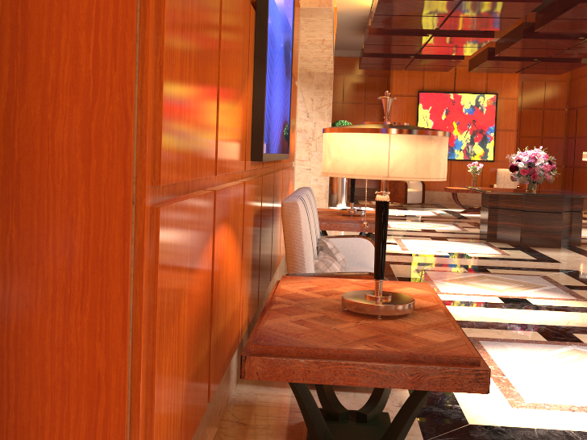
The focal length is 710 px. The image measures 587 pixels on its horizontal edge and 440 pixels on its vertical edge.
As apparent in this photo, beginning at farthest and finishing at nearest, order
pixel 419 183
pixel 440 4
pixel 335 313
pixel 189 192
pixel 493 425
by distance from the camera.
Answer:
pixel 419 183, pixel 440 4, pixel 493 425, pixel 335 313, pixel 189 192

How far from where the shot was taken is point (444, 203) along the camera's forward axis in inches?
728

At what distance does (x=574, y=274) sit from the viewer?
7641 mm

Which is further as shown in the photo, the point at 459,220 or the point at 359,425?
the point at 459,220

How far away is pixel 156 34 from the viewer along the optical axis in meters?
1.63

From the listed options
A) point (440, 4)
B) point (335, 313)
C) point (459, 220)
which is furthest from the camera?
point (459, 220)

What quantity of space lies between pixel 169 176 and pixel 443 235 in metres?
9.57

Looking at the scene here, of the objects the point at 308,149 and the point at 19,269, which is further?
the point at 308,149

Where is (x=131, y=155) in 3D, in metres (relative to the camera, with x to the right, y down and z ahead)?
(-0.36, -0.14, 1.58)

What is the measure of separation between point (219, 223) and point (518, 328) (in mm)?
3221

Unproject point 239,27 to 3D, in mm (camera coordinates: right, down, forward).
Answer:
(-218, -769, 2827)

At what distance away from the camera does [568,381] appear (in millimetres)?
3912

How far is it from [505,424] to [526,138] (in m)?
18.3

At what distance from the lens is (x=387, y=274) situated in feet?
23.5

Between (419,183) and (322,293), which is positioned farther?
(419,183)

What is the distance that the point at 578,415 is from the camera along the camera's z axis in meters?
3.40

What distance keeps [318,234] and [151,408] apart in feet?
9.95

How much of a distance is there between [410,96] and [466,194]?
114 inches

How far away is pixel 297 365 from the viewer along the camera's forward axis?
211cm

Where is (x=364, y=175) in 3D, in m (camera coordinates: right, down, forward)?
(0.24, -0.15, 2.40)

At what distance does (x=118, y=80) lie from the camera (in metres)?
1.57

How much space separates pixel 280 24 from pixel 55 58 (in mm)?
2738

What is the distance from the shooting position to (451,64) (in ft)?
52.5
